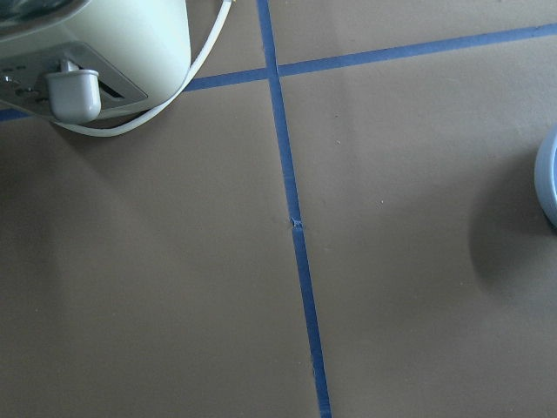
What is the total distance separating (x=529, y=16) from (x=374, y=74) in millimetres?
146

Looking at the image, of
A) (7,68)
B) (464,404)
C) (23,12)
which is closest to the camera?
(23,12)

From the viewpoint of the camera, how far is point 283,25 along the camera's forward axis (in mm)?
352

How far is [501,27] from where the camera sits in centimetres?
35.2

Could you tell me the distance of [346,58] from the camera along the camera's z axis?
35.2 cm

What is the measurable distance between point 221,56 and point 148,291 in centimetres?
21.4

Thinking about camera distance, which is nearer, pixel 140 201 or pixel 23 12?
pixel 23 12

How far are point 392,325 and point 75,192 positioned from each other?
0.30 meters

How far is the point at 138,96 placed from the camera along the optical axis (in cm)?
29.5

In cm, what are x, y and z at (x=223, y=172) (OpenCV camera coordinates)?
(-4.8, -3.4, 35.2)

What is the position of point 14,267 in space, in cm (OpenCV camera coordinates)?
(-23.1, 4.9, 35.2)

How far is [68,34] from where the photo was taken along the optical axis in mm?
198

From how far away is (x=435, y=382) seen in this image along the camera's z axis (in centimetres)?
35.2

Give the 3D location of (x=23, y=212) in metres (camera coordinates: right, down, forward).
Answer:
(-0.222, 0.001, 0.352)

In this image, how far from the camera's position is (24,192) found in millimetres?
352

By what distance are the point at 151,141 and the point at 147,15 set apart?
0.426 feet

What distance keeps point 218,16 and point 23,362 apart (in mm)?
345

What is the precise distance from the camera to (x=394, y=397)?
352 millimetres

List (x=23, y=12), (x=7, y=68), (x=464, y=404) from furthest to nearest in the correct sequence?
(x=464, y=404) > (x=7, y=68) > (x=23, y=12)

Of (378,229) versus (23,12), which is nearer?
(23,12)

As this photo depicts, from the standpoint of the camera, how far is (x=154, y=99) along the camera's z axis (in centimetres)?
31.3

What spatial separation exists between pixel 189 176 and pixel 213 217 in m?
0.04
